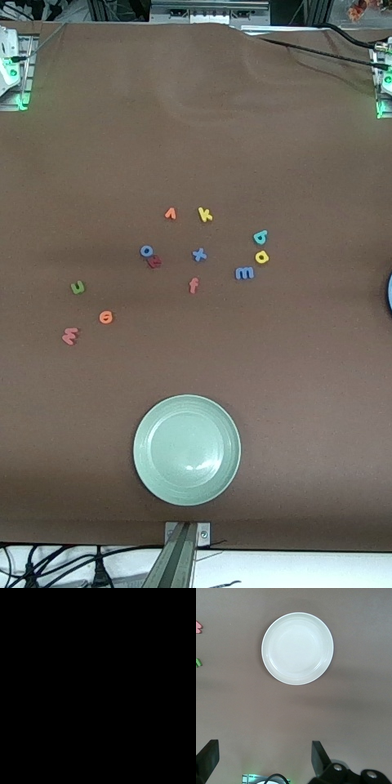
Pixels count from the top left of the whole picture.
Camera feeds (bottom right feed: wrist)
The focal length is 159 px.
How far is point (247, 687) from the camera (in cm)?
50.7
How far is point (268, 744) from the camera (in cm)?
58.1
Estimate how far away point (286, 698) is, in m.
0.513
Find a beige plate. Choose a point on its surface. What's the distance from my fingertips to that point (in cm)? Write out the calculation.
Where the fingertips would meet: at (266, 744), depth ≈ 16.4 cm
Beige plate: at (297, 648), depth ≈ 45.3 cm
Ahead = object depth − fingertip depth = 45.3 − 16.4 = 28.9 cm
Right of the fingertips ≈ 7.0 cm
Down from the fingertips ≈ -16.9 cm
Distance = √(ahead² + right² + down²) = √(28.9² + 7.0² + (-16.9)²) = 34.2 cm
